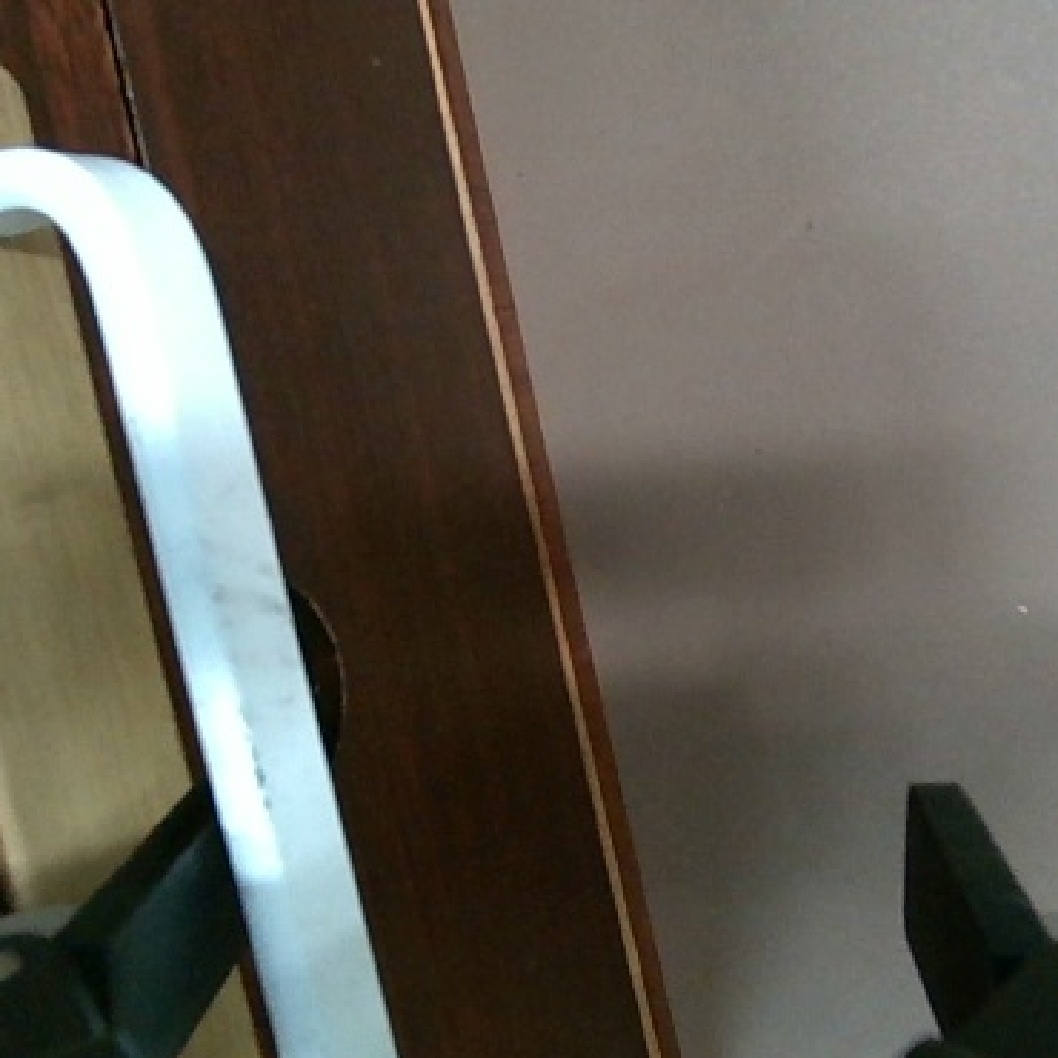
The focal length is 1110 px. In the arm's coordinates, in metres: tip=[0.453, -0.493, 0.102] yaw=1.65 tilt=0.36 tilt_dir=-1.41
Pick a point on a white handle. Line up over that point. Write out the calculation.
White handle: pixel (135, 241)
Spot straight below the gripper: (770, 627)
Offset right in the image: about -0.034 m
Offset up in the image: about 0.088 m
Image right, in the arm's axes = (cos(yaw), sin(yaw)) = (cos(1.65), sin(1.65)) = (-0.079, 0.997)
Image up, in the arm's axes = (-sin(yaw), cos(yaw)) = (-0.997, -0.079)
Move = offset right * image right + offset up * image up = -0.034 * (-0.079, 0.997) + 0.088 * (-0.997, -0.079) = (-0.085, -0.041) m
New position = tip + move = (0.453, -0.493) + (-0.085, -0.041) = (0.368, -0.534) m
Distance to move = sqrt((-0.085)^2 + (-0.041)^2) = 0.094 m
Already lined up (within 0.02 m)? 0.094 >= 0.02, so no
